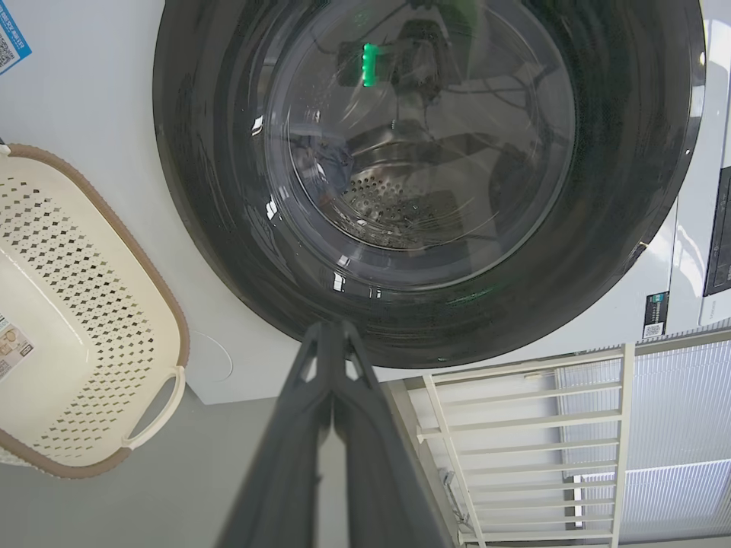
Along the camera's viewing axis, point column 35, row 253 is 0.38m out.
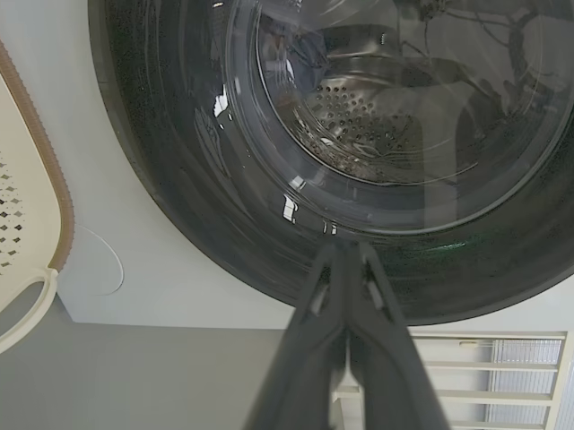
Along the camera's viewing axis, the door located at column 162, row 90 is 0.34m out.
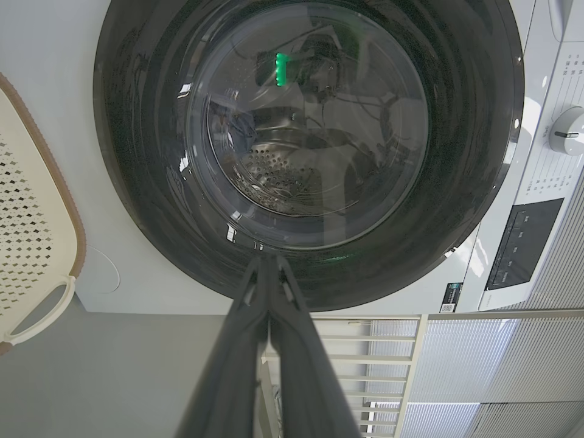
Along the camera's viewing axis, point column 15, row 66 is 0.31m out.
